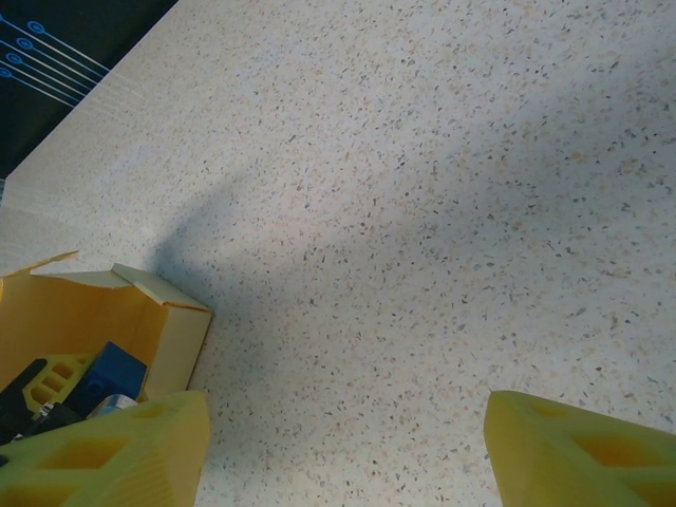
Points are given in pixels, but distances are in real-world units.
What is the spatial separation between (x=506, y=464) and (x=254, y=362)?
224 mm

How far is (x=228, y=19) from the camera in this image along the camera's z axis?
16.21 inches

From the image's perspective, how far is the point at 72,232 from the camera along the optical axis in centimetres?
52.9

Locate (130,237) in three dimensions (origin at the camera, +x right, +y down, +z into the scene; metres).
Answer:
(-0.219, -0.022, 0.431)

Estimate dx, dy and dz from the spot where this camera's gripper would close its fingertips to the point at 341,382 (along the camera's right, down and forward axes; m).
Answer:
(0.000, 0.038, 0.147)

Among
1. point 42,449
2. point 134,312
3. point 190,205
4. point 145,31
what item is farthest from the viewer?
point 145,31

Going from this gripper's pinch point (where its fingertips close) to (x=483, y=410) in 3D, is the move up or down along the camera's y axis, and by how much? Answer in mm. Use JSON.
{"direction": "down", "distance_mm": 36}

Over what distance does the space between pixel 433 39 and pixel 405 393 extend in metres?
0.212

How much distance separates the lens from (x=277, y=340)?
277 millimetres

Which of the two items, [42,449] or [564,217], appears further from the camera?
[564,217]

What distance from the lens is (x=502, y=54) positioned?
0.740ft

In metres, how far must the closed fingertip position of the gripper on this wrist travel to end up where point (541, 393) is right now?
0.124

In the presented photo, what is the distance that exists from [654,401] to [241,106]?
34.8 centimetres

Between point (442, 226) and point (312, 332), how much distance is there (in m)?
0.104

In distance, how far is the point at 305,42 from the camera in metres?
0.329

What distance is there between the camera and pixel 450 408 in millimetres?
200

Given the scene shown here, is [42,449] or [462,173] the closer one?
[42,449]

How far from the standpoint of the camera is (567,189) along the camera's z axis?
7.51 inches

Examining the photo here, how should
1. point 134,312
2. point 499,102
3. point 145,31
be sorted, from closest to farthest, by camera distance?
point 499,102 < point 134,312 < point 145,31

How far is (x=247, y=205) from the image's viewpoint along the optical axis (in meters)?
0.327

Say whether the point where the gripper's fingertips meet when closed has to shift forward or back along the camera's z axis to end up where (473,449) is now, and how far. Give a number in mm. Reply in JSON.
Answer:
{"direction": "forward", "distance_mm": 96}

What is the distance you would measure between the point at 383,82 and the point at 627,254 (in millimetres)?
177

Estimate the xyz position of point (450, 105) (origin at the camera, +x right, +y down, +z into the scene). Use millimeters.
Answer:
(64, -88, 238)

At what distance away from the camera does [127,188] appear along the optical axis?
18.16 inches

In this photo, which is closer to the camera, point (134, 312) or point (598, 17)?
point (598, 17)

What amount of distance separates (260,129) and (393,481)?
27.1 centimetres

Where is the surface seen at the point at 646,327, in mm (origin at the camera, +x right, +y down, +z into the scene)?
(122, 28, 162)
